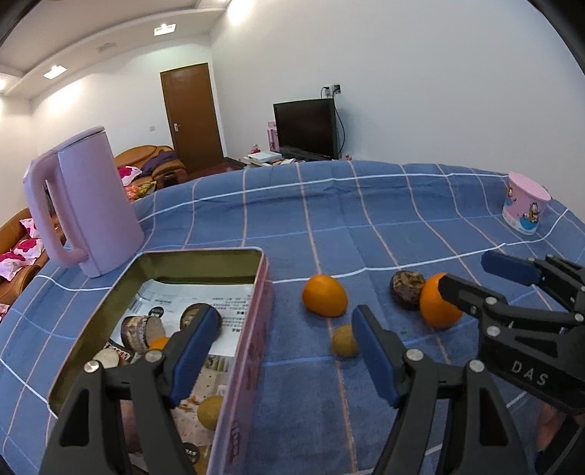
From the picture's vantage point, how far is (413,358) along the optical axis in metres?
0.068

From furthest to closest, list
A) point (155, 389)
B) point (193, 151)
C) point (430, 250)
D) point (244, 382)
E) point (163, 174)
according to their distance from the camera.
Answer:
1. point (193, 151)
2. point (163, 174)
3. point (430, 250)
4. point (244, 382)
5. point (155, 389)

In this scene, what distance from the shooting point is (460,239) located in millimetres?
263

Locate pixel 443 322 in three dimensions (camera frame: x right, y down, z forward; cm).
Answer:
(12.2, 6.6, 14.8)

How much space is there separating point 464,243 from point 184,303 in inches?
13.99

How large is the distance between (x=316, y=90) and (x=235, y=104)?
188.3 cm

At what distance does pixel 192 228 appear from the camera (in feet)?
1.117

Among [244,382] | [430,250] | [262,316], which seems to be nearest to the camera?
[244,382]

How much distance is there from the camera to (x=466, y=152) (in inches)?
32.99

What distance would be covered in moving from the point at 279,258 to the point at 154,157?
11.452 feet

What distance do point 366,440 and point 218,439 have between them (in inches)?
3.51

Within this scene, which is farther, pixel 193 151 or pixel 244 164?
pixel 193 151

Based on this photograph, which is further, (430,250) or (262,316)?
(430,250)

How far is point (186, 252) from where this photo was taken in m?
0.214

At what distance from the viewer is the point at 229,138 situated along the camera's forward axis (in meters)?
3.691

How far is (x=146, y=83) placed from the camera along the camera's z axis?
2704 millimetres

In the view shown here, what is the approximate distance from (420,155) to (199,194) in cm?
120.4

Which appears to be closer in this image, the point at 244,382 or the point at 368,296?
the point at 244,382

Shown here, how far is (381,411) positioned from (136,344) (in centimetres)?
18.9

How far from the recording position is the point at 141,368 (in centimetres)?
5.8

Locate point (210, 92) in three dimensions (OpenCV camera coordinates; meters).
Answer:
(-1.436, -2.639, 3.422)

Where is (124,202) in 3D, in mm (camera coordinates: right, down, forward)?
(-268, -61, 300)

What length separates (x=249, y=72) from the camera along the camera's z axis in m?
2.287
